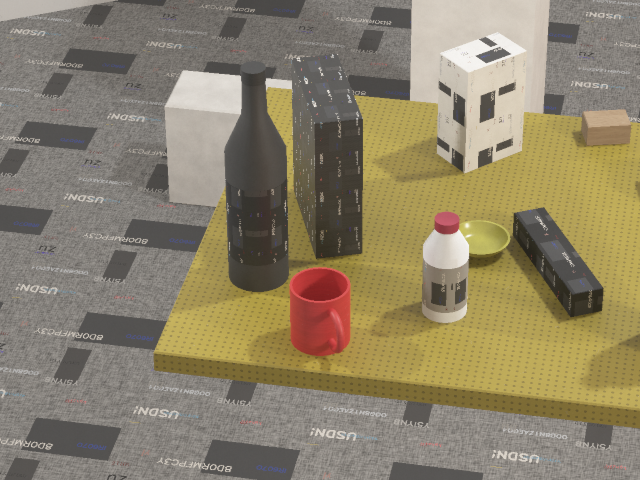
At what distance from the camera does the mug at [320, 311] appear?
The mug at [320, 311] sits 2.6 meters from the camera.
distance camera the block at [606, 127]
The block at [606, 127] appears at a camera distance of 3.1 meters.
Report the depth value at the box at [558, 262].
The photo places the box at [558, 262] at a depth of 2.8 meters.
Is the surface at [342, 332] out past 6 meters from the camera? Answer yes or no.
no
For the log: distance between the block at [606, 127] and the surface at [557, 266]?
Between the block at [606, 127] and the surface at [557, 266], the distance is 0.4 meters.
